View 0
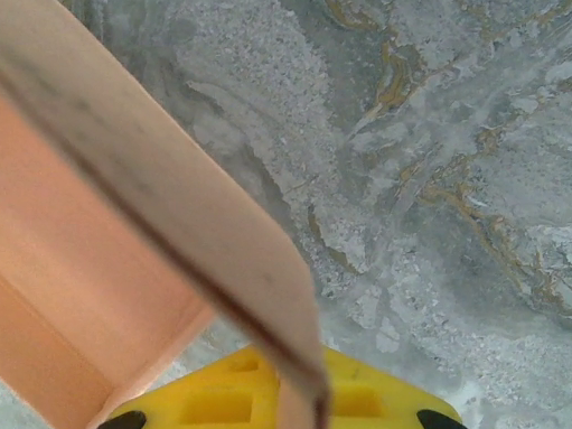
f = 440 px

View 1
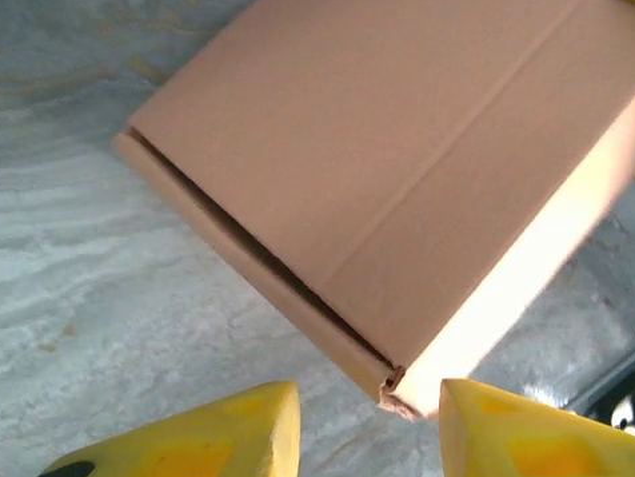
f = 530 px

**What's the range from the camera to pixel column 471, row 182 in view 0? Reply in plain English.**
The camera sees pixel column 471, row 182 in view 0 at a depth of 0.204 m.

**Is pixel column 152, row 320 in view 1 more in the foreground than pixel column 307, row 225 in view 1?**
no

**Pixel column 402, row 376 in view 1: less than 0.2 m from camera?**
yes

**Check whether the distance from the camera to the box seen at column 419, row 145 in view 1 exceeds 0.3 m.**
no

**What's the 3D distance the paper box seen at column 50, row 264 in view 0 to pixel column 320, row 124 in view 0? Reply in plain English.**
Taking depth into account, the paper box seen at column 50, row 264 in view 0 and pixel column 320, row 124 in view 0 are 0.141 m apart.

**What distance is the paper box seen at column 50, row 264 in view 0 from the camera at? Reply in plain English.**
The distance from the camera to the paper box seen at column 50, row 264 in view 0 is 0.200 m.

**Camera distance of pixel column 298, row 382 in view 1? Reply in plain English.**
As far as I can tell, pixel column 298, row 382 in view 1 is 0.215 m from the camera.

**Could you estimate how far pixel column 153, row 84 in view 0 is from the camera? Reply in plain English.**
Pixel column 153, row 84 in view 0 is at a depth of 0.200 m.

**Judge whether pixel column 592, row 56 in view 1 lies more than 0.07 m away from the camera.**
yes

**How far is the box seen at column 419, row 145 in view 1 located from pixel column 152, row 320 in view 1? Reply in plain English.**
The distance of the box seen at column 419, row 145 in view 1 from pixel column 152, row 320 in view 1 is about 0.117 m.

